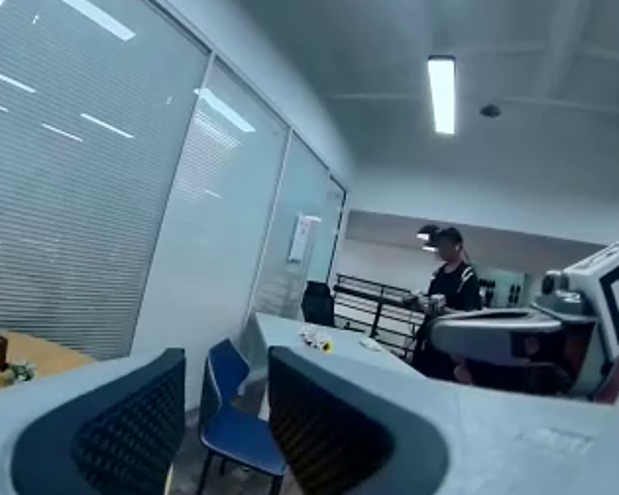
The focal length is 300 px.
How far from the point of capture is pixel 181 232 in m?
1.60

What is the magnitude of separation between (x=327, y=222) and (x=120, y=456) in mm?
4000

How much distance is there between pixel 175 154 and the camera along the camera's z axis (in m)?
1.43

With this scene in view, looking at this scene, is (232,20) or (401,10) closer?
(232,20)

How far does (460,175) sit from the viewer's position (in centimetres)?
421.1

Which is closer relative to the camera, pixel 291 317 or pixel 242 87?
pixel 242 87

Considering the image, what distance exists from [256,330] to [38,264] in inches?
71.94

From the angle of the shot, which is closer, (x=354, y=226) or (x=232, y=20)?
(x=232, y=20)

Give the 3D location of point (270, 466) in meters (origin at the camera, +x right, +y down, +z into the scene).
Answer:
(-0.120, 0.929, 1.136)

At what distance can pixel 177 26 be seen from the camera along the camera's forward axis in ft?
3.96

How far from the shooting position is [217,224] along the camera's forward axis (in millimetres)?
1897

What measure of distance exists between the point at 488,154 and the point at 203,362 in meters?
4.51

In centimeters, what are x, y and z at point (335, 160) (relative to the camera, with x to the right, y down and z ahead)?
(35.5, -112.1, 379.9)

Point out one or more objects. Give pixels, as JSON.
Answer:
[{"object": "person", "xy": [454, 274]}]

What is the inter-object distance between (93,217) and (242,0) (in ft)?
5.82

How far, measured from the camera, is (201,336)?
1991 mm

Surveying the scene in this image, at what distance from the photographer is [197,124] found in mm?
1522

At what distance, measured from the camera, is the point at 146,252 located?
1.40 meters
